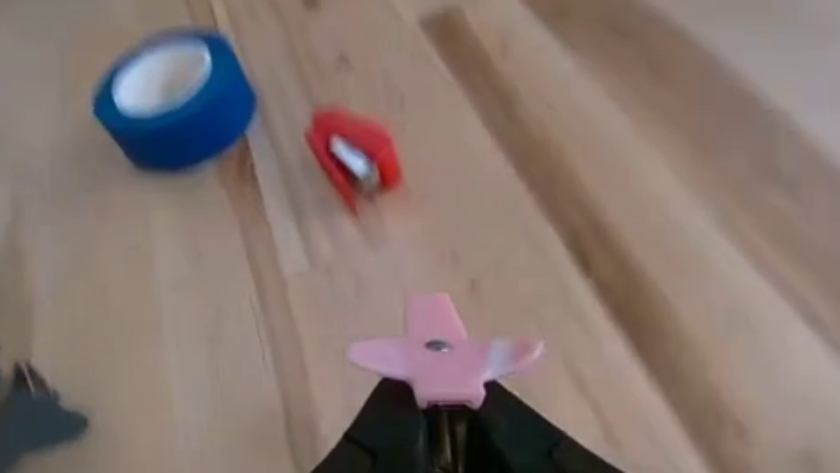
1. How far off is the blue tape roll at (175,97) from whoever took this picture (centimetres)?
23.2 centimetres
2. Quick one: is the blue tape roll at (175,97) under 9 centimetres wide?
yes
